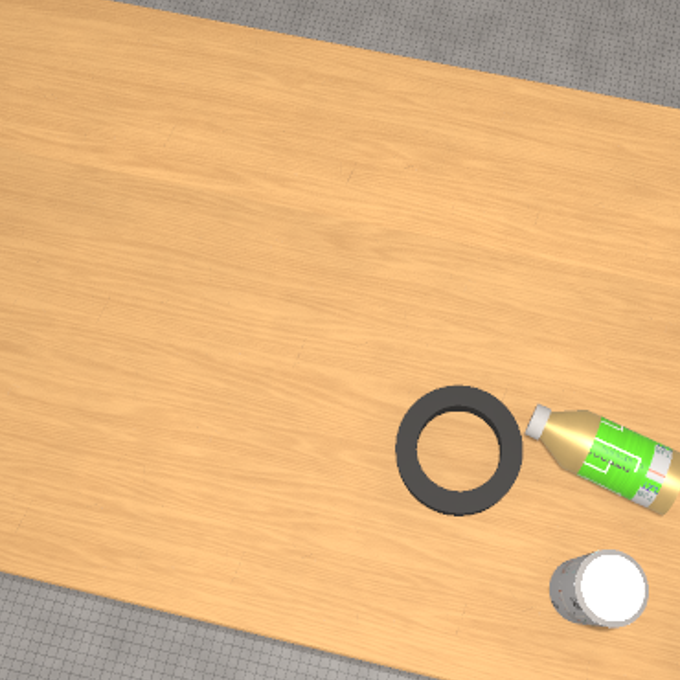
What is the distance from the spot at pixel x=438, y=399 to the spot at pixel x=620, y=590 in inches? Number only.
9.2
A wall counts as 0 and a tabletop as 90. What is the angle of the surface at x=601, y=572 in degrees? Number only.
90
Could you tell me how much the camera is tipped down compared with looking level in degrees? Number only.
72
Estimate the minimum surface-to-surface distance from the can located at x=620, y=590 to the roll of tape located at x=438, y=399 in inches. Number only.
2.9
